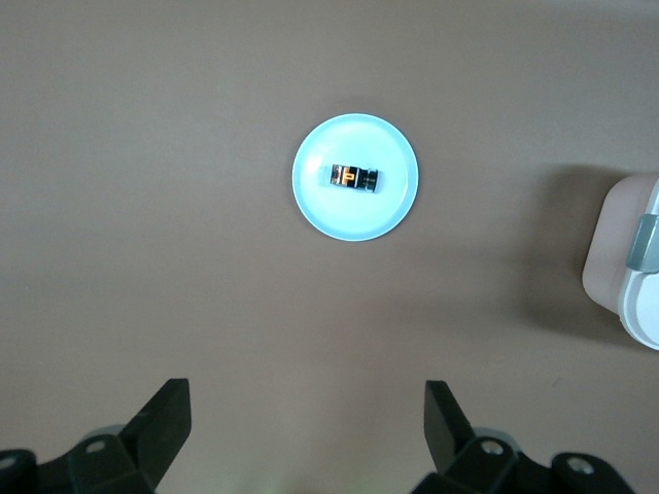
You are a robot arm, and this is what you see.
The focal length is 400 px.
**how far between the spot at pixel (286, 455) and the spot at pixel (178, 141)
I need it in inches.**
21.6 inches

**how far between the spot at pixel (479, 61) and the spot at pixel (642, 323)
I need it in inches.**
15.9 inches

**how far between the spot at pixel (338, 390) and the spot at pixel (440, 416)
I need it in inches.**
22.0 inches

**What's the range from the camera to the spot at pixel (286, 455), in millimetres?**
680 millimetres

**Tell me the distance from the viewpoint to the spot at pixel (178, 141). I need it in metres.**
0.615 metres

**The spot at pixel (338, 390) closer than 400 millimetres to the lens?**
No

